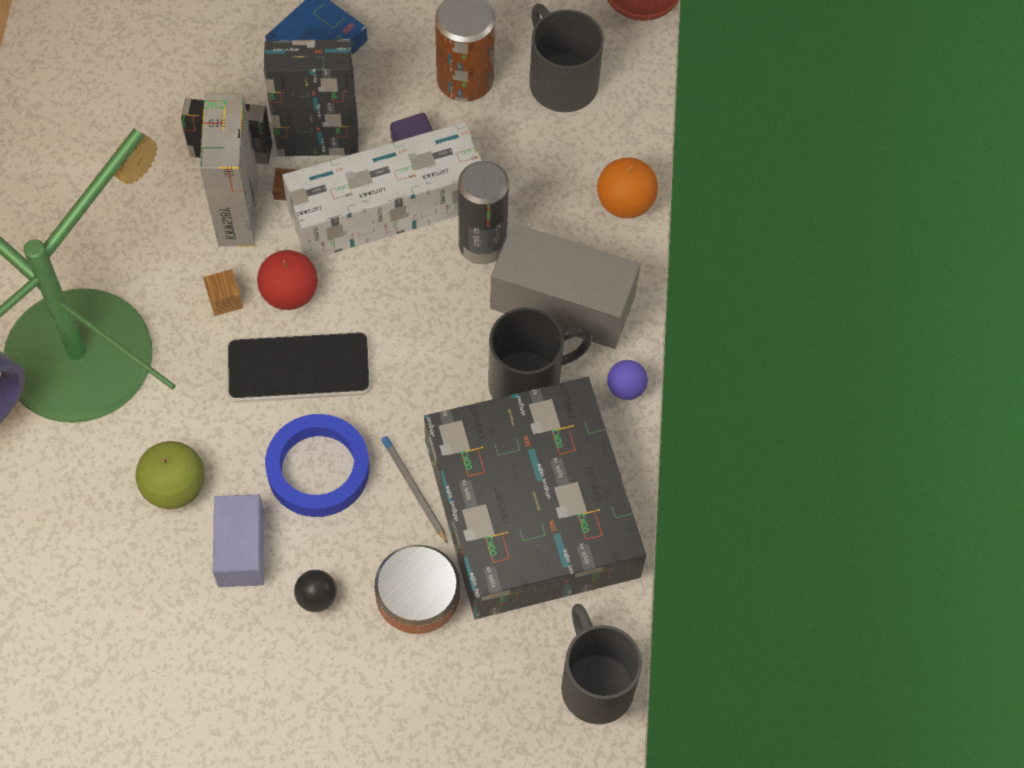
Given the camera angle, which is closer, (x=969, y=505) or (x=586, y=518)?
(x=586, y=518)

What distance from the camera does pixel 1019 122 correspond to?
316.2cm

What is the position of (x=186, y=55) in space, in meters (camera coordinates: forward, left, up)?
(2.152, 0.377, 0.381)

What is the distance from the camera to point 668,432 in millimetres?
2893

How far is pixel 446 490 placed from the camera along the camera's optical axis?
1.849 metres

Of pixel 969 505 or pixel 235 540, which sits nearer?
pixel 235 540

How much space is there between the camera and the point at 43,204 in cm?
206.0

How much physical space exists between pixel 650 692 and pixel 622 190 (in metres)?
0.960

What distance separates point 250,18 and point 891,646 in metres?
1.322

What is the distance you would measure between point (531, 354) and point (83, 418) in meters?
0.475

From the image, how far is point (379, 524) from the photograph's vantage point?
1902 millimetres

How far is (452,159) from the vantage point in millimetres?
2013

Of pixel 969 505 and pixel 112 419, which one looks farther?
pixel 969 505

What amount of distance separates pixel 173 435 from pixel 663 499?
1083 millimetres

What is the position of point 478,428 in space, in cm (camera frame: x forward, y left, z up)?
(188.0, 3.4, -4.5)

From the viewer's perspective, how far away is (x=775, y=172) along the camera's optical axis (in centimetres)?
310.7

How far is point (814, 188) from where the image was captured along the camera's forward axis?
3095 mm
